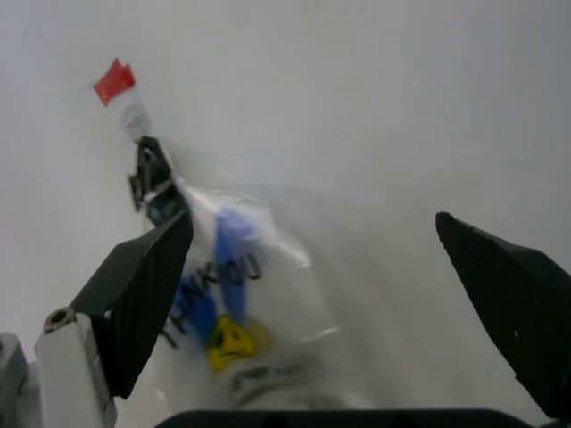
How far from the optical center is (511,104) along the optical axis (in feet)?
1.040

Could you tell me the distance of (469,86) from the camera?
1.050 ft

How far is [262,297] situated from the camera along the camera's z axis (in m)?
0.373

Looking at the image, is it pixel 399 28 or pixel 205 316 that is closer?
pixel 399 28

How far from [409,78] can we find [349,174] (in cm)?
10.6

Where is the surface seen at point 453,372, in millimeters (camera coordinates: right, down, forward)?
(236, 161, 393)

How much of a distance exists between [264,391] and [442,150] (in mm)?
348

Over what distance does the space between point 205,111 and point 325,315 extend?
246 mm

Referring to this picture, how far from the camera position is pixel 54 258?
469 millimetres

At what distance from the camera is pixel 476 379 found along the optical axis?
39.0 centimetres

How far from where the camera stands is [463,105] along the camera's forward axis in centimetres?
32.5

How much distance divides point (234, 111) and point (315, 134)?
0.106m

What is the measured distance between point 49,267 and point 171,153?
0.920 feet

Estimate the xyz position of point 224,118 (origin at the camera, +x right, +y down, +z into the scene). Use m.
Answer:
(-0.074, -0.095, 0.374)

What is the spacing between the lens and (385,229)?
36.8 centimetres

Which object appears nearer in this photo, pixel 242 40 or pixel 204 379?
pixel 242 40

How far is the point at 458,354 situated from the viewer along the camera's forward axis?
0.386m

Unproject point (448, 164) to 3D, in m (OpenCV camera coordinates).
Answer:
(0.198, -0.046, 0.341)

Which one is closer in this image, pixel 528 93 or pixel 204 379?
pixel 528 93

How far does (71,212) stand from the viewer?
444 mm

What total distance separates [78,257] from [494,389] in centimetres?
63.5
